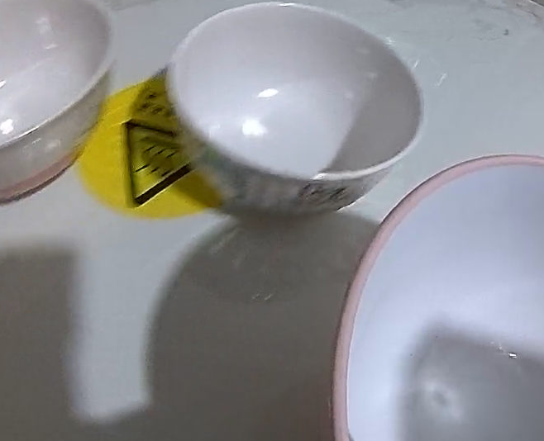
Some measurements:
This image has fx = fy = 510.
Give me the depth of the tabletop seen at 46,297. 0.212 m
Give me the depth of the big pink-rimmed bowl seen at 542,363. 0.163 m
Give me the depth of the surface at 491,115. 0.331 m
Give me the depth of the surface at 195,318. 0.217 m
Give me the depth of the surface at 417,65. 0.342 m
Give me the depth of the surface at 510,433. 0.159 m
